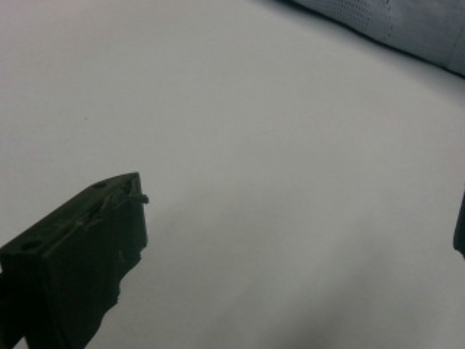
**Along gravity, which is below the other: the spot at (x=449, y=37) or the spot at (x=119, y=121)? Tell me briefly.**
The spot at (x=119, y=121) is lower.

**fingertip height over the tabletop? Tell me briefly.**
The drop is 4.8 centimeters.

